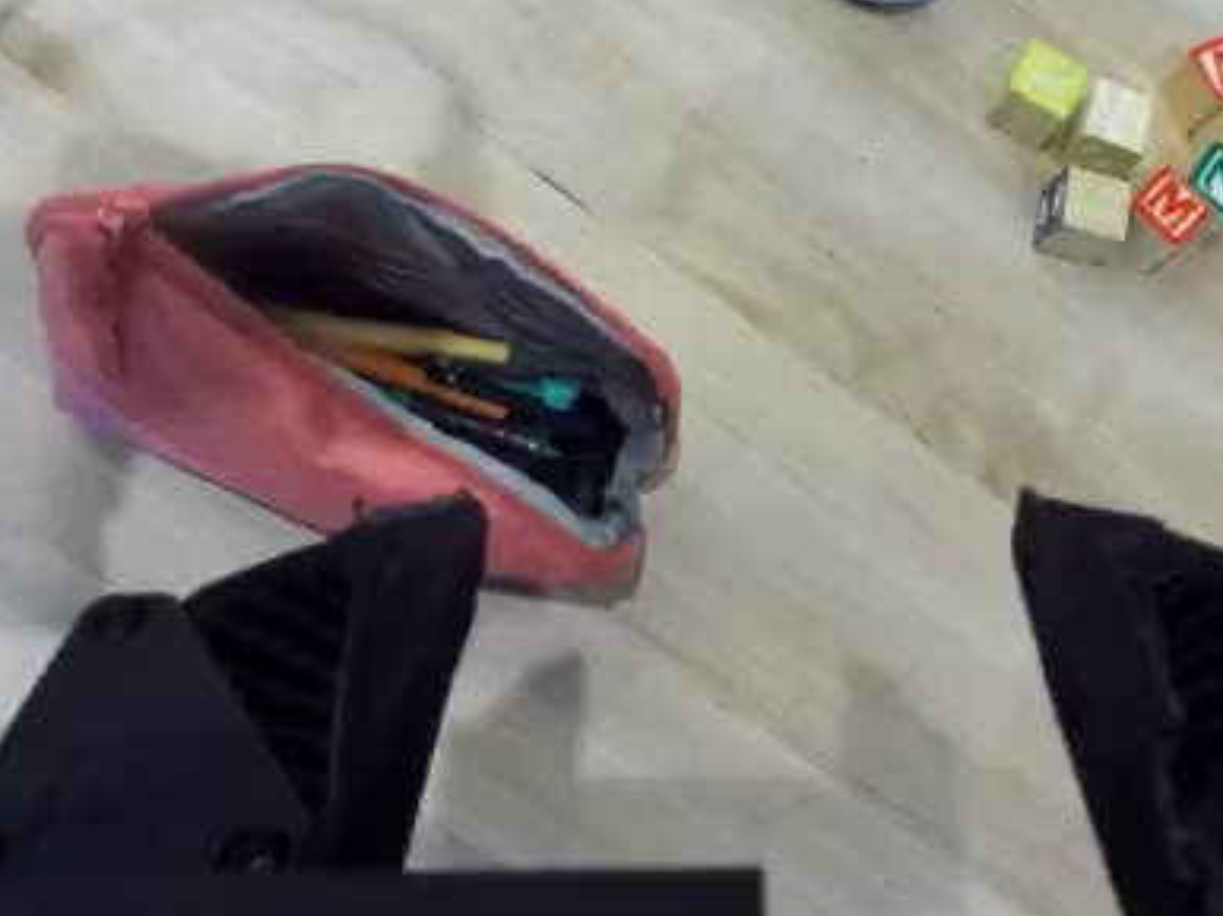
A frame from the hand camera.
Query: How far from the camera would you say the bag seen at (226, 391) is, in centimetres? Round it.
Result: 37
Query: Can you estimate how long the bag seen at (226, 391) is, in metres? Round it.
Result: 0.23
